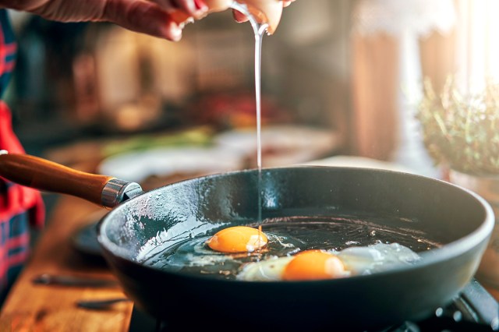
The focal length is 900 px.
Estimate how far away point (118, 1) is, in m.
0.772
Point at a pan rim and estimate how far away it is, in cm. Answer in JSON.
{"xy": [425, 256], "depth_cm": 57.8}
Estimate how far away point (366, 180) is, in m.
0.733
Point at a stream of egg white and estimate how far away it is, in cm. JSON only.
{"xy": [257, 93], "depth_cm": 70.0}
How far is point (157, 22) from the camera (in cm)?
73.6
